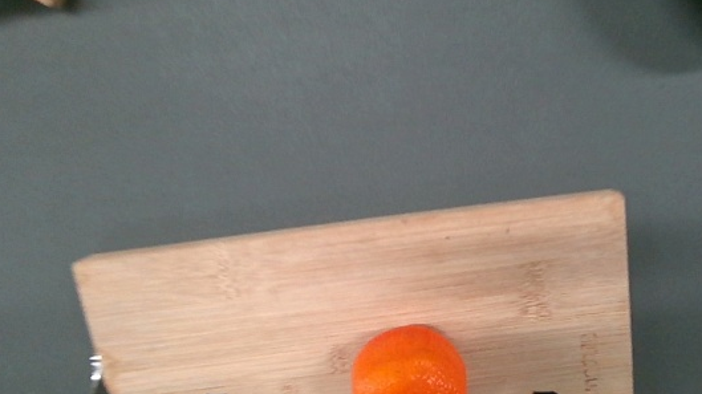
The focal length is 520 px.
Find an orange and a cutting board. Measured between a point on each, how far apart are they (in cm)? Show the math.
Orange: pixel (409, 376), depth ≈ 26.6 cm
Cutting board: pixel (259, 319), depth ≈ 31.3 cm
Offset in the image plane ≈ 9.4 cm
Depth offset = 31.3 - 26.6 = 4.7 cm
Straight-line distance = sqrt(offset in the image plane^2 + depth offset^2) = sqrt(9.4^2 + 4.7^2) = 10.5 cm
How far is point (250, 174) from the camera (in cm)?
30.8
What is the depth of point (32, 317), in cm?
32.5
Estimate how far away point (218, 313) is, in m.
0.312
